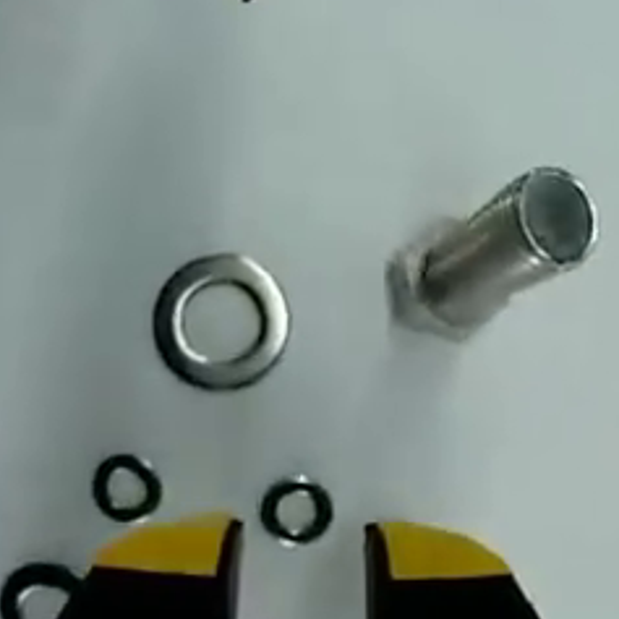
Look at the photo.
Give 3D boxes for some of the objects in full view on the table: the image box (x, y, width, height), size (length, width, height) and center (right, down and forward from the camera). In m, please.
silver metal bolt: [389, 167, 209, 173]; [0.024, 0.022, 0.066]; [0.035, -0.009, 0.118] m

